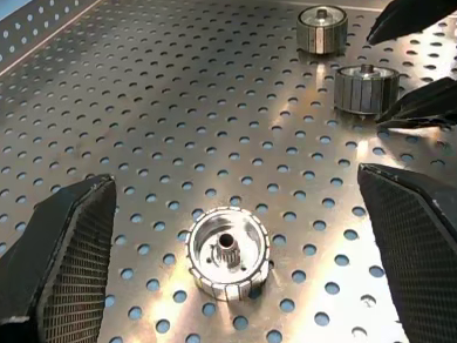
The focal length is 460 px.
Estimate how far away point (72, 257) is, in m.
0.074
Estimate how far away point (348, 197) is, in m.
0.231
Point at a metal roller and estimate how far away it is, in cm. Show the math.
Pixel: (366, 88)
Edge pixels: (336, 86), (397, 92)
Size in pixels = √((397 - 336)² + (92 - 86)²) = 61 px
Actual size ≈ 3.5 cm
Distance = focal length × actual size / size in pixels = 460 × 3.5 / 61 = 26.4 cm
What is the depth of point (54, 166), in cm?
28.3
